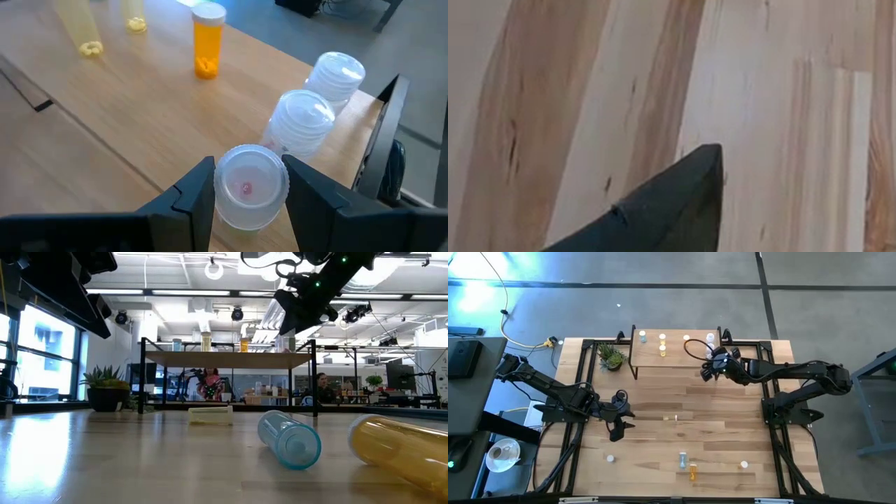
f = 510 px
what's the real distance the surface at (481, 83) to the surface at (608, 57)
(A) 10 cm (B) 5 cm
=> B
Guess how far the surface at (481, 83) is from the lens.
(A) 41 cm (B) 24 cm
=> B
Estimate the distance between the camera and the surface at (608, 57).
(A) 24 cm (B) 58 cm (C) 90 cm (D) 38 cm
=> A
